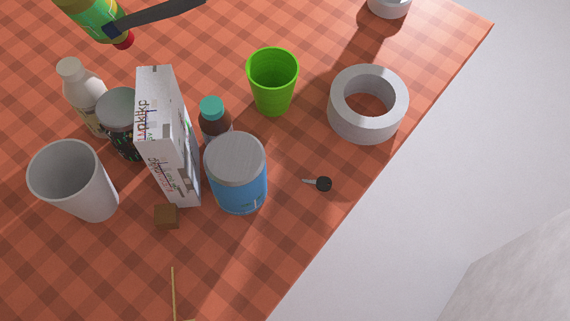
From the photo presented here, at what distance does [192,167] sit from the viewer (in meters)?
0.54

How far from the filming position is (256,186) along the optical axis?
1.684 feet

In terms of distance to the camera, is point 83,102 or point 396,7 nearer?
point 83,102

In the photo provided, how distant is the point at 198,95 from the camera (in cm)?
67.0

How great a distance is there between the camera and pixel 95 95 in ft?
1.81

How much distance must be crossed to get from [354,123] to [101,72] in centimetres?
41.2

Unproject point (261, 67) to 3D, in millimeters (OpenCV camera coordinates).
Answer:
(-35, -136, 628)

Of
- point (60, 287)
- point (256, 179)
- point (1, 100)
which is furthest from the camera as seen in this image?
point (1, 100)

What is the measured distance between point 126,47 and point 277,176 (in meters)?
0.27

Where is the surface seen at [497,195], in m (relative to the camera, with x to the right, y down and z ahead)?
(0.783, 0.130, 1.574)

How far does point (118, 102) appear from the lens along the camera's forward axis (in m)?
0.55

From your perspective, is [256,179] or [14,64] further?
[14,64]

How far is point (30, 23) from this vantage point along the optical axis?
72.9cm

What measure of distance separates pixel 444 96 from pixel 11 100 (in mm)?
1563

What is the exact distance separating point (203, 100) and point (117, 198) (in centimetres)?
18.2

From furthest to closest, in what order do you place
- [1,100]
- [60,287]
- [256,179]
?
[1,100] > [60,287] > [256,179]

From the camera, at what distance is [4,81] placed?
2.213 feet

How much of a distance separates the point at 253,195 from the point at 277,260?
9.5cm

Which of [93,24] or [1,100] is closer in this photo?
[93,24]

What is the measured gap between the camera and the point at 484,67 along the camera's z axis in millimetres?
1840

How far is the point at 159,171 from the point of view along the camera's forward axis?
18.88 inches

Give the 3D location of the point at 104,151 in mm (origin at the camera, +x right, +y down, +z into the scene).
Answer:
(-264, -13, 622)

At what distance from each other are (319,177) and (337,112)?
0.10 m
